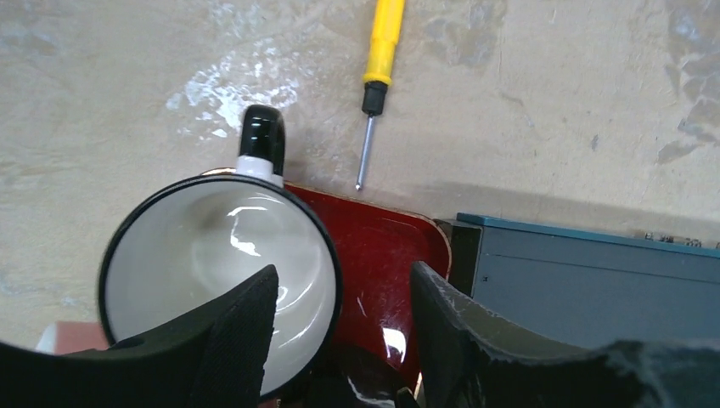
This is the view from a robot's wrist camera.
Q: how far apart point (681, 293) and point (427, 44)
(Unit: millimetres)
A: 225 mm.
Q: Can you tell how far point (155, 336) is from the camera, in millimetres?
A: 78 mm.
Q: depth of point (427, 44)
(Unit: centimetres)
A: 24 cm.
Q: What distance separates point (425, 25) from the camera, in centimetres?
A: 24 cm.
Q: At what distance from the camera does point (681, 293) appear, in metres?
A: 0.23 m.
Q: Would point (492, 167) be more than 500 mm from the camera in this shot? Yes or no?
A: No.
